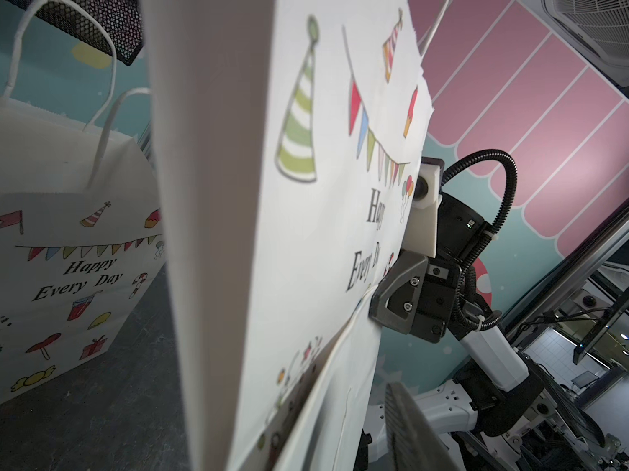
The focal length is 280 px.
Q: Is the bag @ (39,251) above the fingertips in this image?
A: Yes.
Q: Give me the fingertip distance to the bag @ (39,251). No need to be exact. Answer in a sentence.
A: Measured at the fingertips, my distance to the bag @ (39,251) is 270 mm.
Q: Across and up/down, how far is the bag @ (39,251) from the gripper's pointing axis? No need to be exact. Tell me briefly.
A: It's 230 mm left and 21 mm down.
